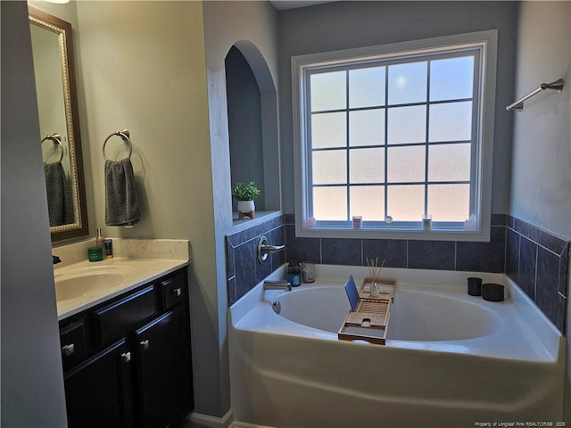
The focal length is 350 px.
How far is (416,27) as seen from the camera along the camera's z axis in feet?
7.72

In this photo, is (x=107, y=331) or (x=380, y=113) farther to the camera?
(x=380, y=113)

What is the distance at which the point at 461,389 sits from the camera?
64.0 inches

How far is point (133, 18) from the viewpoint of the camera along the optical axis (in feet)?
6.09

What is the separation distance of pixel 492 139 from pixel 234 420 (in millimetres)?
2348

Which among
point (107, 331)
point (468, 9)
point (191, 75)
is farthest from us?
point (468, 9)

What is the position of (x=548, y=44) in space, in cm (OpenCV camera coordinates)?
(125, -81, 166)

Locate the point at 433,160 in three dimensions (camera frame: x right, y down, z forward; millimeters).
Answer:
(1062, -382, 2506)

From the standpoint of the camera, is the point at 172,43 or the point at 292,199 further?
the point at 292,199

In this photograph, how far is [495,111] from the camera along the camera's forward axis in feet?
7.37

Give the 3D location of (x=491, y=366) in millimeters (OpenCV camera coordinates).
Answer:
(940, 699, 1592)

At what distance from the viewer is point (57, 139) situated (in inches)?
74.9

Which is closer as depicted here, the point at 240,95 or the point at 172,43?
the point at 172,43

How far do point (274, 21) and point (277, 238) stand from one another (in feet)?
5.29

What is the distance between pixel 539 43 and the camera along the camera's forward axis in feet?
5.82

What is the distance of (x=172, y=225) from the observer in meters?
1.92

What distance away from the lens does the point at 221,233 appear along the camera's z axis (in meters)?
1.88

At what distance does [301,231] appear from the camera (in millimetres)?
2762

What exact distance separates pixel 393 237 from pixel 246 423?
1548 mm

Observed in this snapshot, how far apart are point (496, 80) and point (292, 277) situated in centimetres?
189

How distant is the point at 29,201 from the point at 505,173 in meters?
2.52

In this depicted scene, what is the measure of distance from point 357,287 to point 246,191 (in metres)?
1.06

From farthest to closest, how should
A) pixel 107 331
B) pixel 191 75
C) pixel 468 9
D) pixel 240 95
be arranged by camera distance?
pixel 240 95
pixel 468 9
pixel 191 75
pixel 107 331
